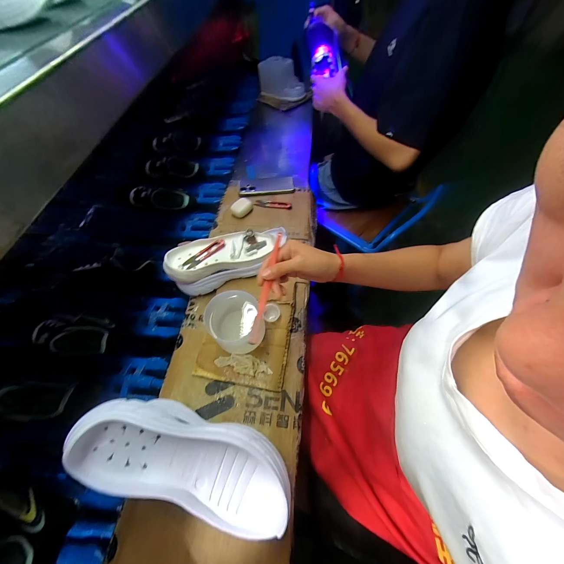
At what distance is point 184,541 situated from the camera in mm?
336

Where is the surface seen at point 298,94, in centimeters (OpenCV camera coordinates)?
(6.9, -77.5, 100.4)

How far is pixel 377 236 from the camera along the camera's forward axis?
87.3 cm

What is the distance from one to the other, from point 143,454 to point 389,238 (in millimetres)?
783

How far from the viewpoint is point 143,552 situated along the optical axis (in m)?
0.31

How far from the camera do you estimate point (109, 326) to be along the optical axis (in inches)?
19.63

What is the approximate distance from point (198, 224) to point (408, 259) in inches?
21.63

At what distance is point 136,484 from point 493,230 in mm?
477

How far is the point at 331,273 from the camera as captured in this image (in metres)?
0.37

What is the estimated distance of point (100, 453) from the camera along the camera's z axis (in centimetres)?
26.7

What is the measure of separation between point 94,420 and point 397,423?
325 mm

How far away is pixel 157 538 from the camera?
32.9 centimetres

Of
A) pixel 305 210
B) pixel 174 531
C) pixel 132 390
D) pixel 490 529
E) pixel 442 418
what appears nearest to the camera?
pixel 490 529

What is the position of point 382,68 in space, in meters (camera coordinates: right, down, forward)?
(0.233, -0.495, 0.564)

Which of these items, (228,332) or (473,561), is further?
(228,332)

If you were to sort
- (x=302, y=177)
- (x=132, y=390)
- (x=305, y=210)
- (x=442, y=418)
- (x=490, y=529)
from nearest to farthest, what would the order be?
(x=490, y=529)
(x=442, y=418)
(x=132, y=390)
(x=305, y=210)
(x=302, y=177)

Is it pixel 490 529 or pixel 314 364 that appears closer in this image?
pixel 490 529

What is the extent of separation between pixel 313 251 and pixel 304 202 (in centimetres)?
34.0

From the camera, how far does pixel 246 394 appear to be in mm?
421

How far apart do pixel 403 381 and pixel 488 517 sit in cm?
11.9

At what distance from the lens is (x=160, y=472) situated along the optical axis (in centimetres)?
28.0

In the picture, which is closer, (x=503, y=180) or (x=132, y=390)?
(x=132, y=390)

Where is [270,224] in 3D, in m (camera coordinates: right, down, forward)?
(-0.032, -0.153, 0.643)
